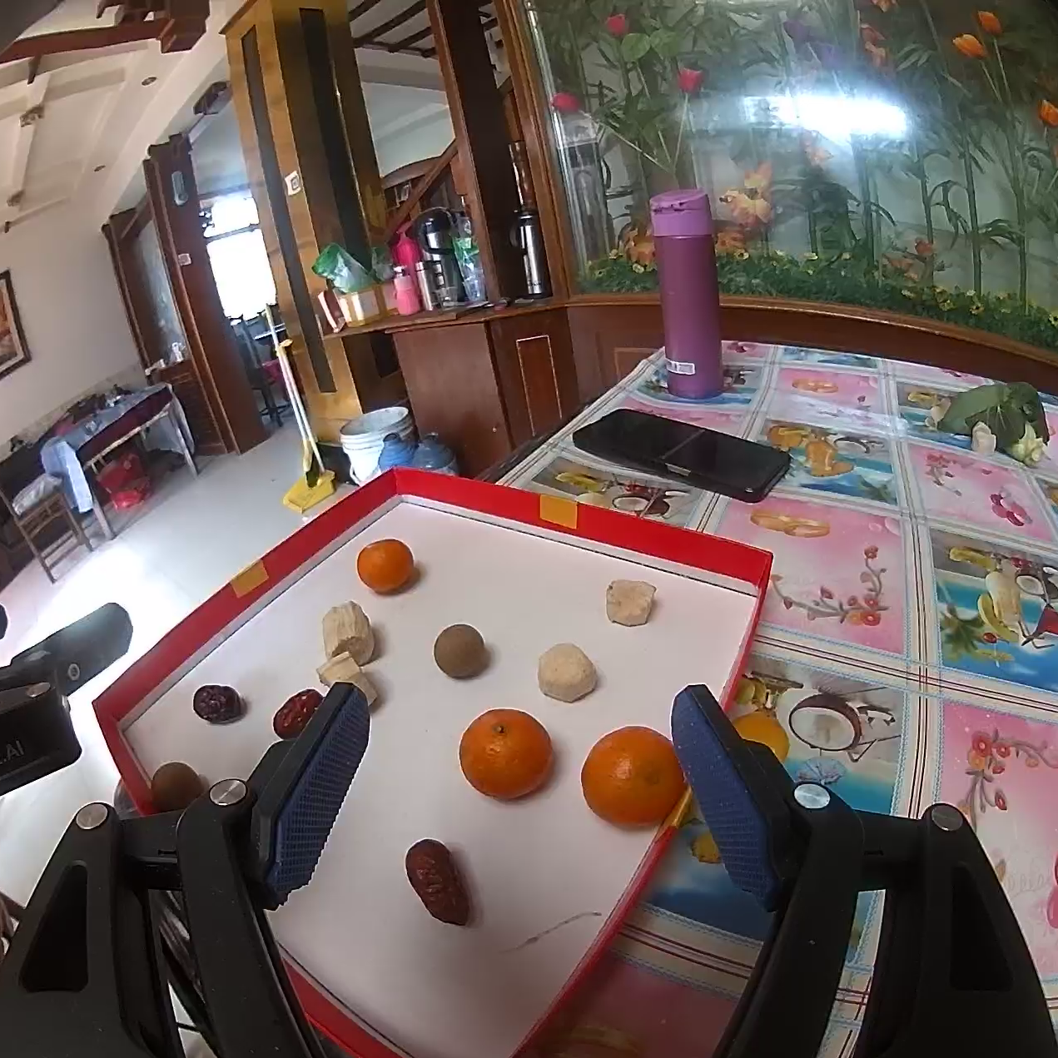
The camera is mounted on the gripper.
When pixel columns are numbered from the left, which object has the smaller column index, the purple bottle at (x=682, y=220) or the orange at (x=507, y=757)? The orange
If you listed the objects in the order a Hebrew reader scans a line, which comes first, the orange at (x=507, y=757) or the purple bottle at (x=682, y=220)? The purple bottle
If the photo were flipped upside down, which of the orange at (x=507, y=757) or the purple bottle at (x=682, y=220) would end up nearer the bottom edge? The purple bottle
